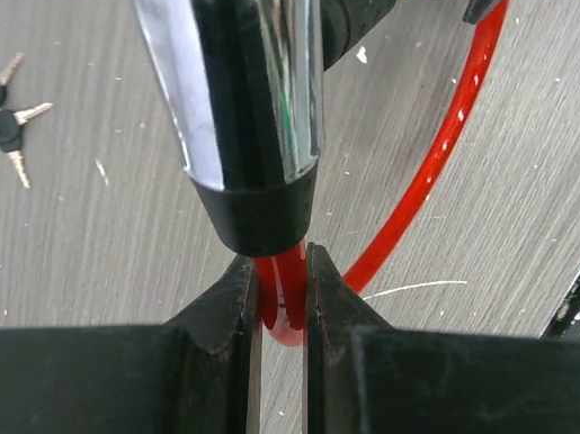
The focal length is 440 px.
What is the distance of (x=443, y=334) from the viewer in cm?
3.5

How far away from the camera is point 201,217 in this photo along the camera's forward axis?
0.370m

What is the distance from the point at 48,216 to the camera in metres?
0.415

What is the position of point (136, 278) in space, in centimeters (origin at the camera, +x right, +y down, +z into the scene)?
(-14.1, 5.6, 40.7)

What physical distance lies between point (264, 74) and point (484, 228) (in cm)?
28.5

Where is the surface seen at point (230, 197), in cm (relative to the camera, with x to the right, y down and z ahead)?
(-1.1, -0.4, 7.9)

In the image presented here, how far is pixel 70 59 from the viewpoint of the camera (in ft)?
1.184

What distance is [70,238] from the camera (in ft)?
1.364

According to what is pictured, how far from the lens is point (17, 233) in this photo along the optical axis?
432 mm

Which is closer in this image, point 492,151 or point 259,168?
point 259,168

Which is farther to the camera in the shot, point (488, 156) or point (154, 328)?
point (488, 156)

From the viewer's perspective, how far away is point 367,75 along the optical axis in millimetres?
302

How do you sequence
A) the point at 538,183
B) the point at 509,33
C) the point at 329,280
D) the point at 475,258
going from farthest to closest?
1. the point at 475,258
2. the point at 538,183
3. the point at 509,33
4. the point at 329,280

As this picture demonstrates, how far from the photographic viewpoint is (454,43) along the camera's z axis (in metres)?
0.282

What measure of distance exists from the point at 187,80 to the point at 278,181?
0.025 m

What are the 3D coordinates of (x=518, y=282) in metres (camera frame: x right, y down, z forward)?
(0.163, 0.047, 0.315)

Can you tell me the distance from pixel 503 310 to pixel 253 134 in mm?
312

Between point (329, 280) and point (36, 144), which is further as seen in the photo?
point (36, 144)

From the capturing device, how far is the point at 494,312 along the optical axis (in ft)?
1.068

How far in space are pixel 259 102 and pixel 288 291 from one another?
2.40 inches

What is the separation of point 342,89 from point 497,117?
0.342 feet

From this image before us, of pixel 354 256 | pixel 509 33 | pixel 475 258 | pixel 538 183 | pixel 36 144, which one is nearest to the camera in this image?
pixel 509 33
